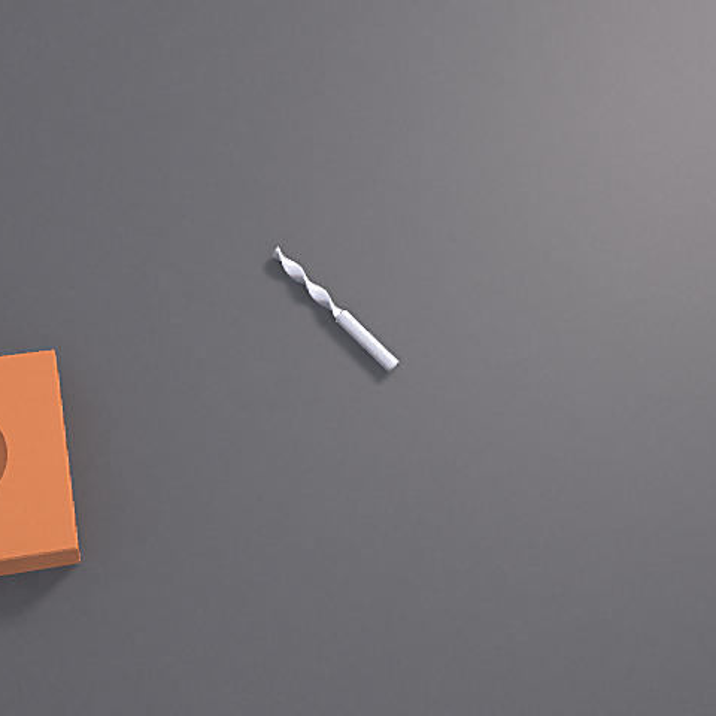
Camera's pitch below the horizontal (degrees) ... 63°
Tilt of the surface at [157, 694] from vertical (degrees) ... 90°
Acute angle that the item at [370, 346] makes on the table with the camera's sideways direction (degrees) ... 45°
